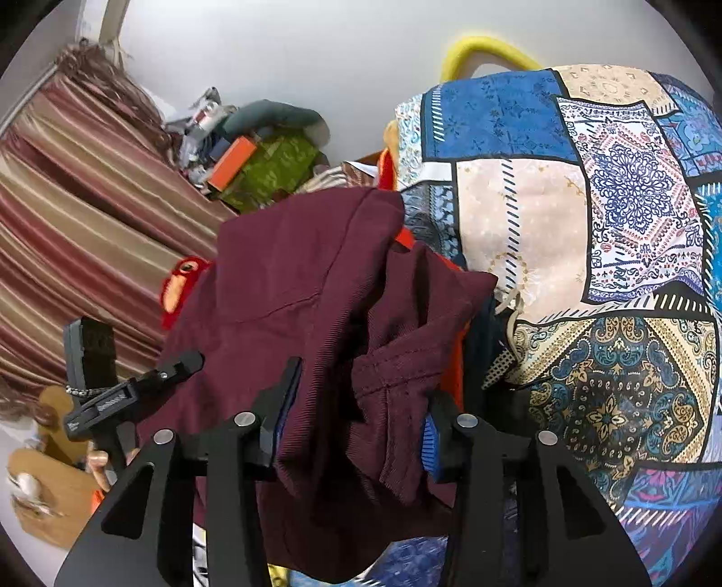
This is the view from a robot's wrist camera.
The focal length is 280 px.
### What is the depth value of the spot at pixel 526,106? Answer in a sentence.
The camera is separated from the spot at pixel 526,106 by 0.227m.

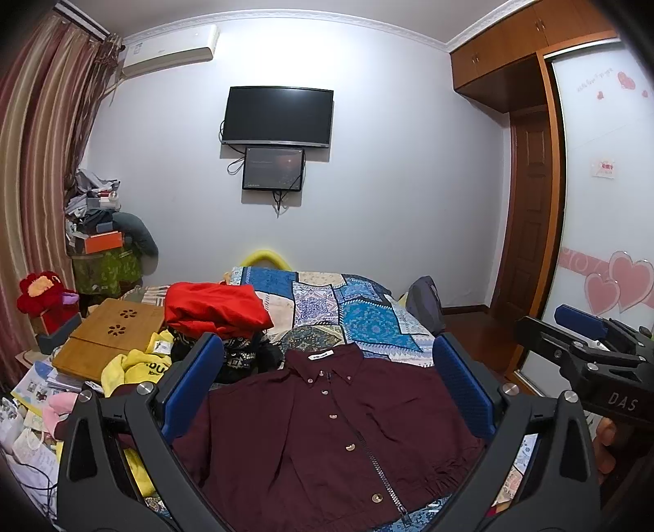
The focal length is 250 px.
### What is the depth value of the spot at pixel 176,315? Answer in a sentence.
The camera is separated from the spot at pixel 176,315 by 0.446m.

